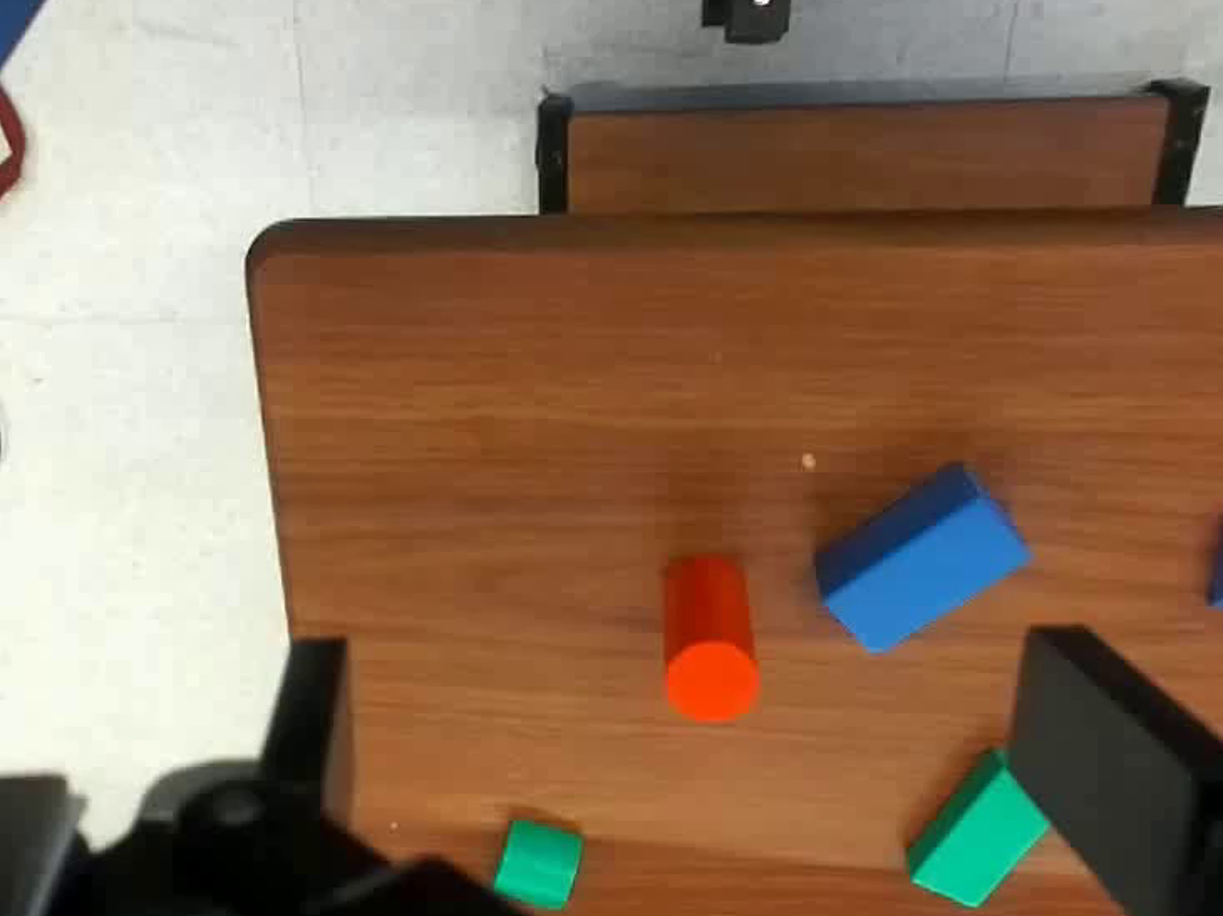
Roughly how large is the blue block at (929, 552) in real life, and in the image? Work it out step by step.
True size: about 6.2 cm
Opposite edges: (835, 615), (999, 506)
Size in pixels = sqrt((999 - 835)^2 + (615 - 506)^2) = 197 px
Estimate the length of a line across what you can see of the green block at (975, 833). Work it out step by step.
True size: about 3.5 cm
Opposite edges: (945, 806), (1013, 866)
Size in pixels = sqrt((1013 - 945)^2 + (866 - 806)^2) = 91 px
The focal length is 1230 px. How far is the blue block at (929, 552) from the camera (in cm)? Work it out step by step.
Depth = focal length * true size / size in pixels = 1230 * 6.2 / 197 = 38.7 cm
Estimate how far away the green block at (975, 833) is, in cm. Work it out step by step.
Depth = focal length * true size / size in pixels = 1230 * 3.5 / 91 = 47.3 cm
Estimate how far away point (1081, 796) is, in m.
0.141
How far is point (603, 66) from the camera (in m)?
1.066
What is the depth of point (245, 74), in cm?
112.2
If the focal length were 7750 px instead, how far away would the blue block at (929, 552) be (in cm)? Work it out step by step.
Depth = focal length * true size / size in pixels = 7750 * 6.2 / 197 = 243.9 cm
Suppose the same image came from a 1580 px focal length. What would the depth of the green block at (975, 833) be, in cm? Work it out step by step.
Depth = focal length * true size / size in pixels = 1580 * 3.5 / 91 = 60.8 cm
